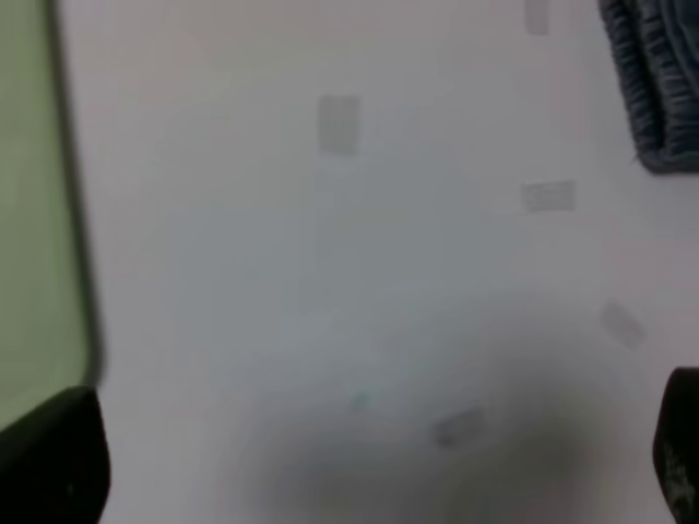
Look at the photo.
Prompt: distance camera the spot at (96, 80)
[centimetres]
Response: 23.4 cm

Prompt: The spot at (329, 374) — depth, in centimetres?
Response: 24.7 cm

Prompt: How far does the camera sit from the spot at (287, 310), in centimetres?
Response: 24.5 cm

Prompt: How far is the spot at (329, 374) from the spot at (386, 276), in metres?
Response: 0.043 m

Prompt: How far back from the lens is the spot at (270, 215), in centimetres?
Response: 24.6 cm

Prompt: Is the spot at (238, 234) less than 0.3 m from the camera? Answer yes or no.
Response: yes

